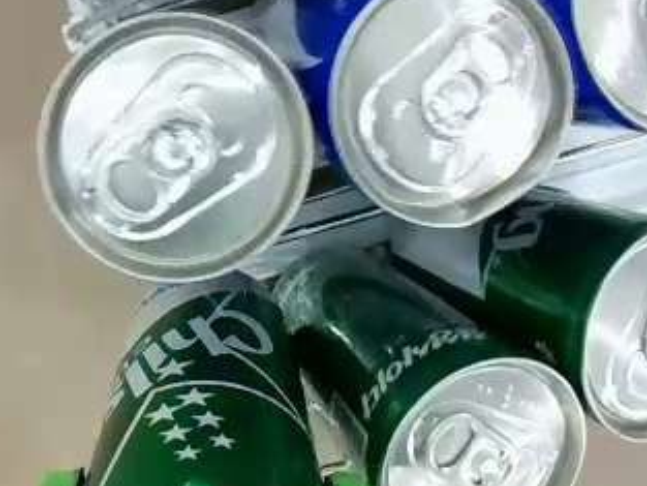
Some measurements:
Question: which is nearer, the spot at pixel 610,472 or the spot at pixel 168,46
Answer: Going with the spot at pixel 168,46.

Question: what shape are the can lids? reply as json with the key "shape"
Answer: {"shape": "round"}

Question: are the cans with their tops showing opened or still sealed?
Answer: still sealed

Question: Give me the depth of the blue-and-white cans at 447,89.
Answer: It's about 143 millimetres away.

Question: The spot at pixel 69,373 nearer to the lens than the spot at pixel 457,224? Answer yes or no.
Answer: No.

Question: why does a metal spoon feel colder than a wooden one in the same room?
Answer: metal conducts heat away from your hand faster than wood does, so it feels colder.

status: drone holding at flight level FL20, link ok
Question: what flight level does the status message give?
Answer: the status message gives flight level FL20.

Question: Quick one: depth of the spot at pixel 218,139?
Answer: Depth: 137 millimetres.

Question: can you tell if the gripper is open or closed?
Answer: no, not enough of the gripper is clearly visible to tell whether it's open or closed.

